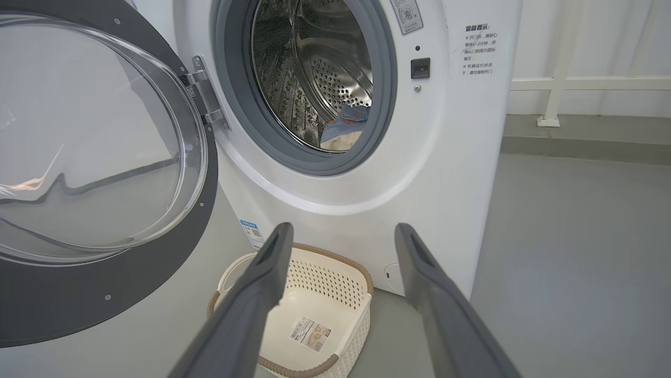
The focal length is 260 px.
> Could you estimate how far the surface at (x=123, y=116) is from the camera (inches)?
14.9 inches
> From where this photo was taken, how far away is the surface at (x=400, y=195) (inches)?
15.2 inches
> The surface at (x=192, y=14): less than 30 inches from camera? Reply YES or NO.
YES
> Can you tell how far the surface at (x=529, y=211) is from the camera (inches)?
27.8 inches
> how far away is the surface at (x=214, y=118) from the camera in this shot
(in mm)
496 millimeters
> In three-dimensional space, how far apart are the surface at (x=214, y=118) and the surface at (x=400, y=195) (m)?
0.378 meters
